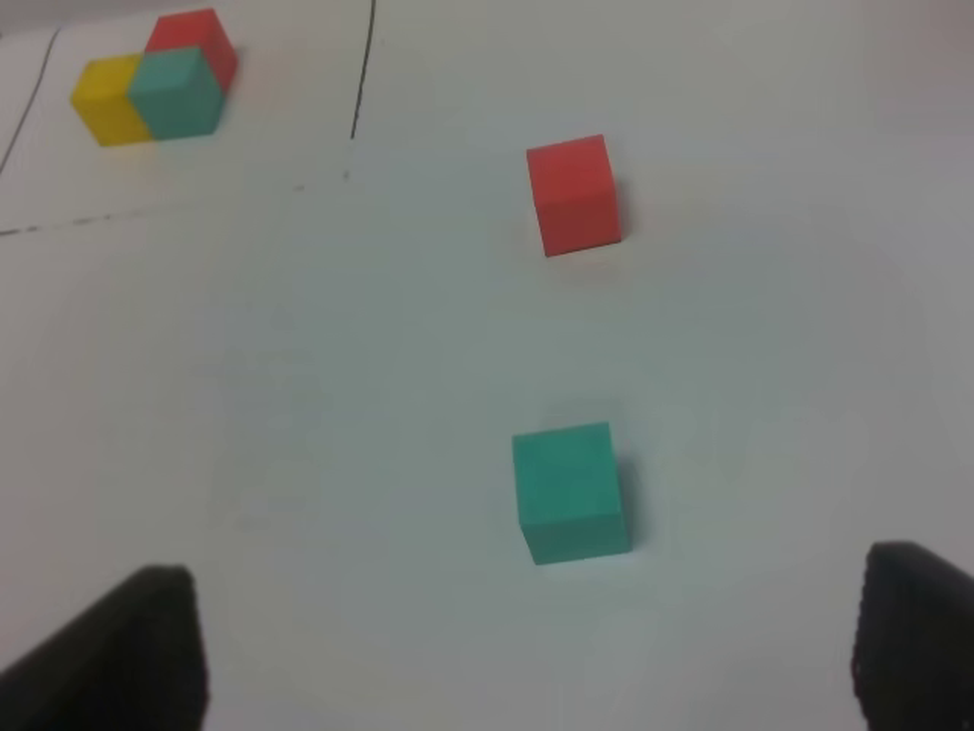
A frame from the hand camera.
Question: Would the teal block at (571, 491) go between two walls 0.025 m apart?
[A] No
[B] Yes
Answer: A

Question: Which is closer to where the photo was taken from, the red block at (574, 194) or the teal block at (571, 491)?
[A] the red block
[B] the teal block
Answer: B

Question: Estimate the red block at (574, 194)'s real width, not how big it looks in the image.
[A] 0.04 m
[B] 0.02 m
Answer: A

